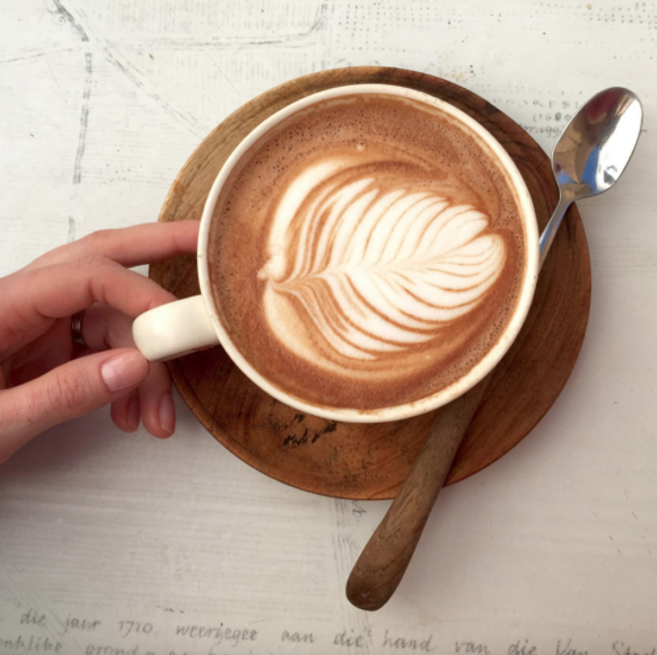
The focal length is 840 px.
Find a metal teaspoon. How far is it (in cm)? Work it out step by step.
Pixel: (430, 469)
Endpoints: (359, 607), (627, 91)
Apparent size = √((627 − 359)² + (607 − 91)²) = 581 px
Actual size ≈ 18.8 cm
Distance = focal length × actual size / apparent size = 840 × 18.8 / 581 = 27.2 cm
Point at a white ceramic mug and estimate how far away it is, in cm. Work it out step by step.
Pixel: (208, 324)
Endpoints: (137, 336), (535, 218)
Apparent size = √((535 − 137)² + (336 − 218)²) = 415 px
Actual size ≈ 12.2 cm
Distance = focal length × actual size / apparent size = 840 × 12.2 / 415 = 24.7 cm
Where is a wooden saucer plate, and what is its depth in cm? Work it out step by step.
Pixel: (386, 441)
Endpoints: (185, 402), (588, 248)
Apparent size = √((588 − 185)² + (402 − 248)²) = 431 px
Actual size ≈ 14.4 cm
Distance = focal length × actual size / apparent size = 840 × 14.4 / 431 = 28.1 cm
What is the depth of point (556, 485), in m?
0.308
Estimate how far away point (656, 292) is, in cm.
30.6
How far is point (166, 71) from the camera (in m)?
0.317
